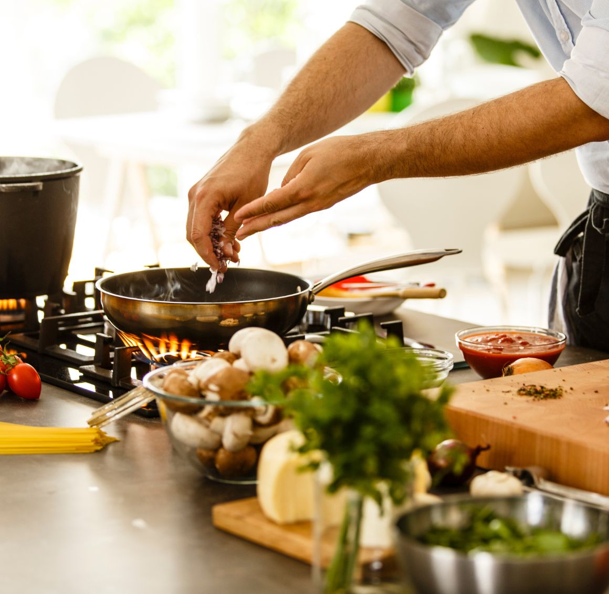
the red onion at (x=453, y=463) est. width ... 0.07 m
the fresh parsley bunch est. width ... 0.13 m
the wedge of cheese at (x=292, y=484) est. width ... 0.10 m
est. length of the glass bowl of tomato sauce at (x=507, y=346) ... 0.14 m
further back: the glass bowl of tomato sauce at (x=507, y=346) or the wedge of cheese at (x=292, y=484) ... The glass bowl of tomato sauce
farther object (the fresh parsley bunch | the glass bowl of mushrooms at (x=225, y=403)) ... The glass bowl of mushrooms
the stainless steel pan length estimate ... 0.47 m
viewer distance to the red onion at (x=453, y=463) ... 1.51 m
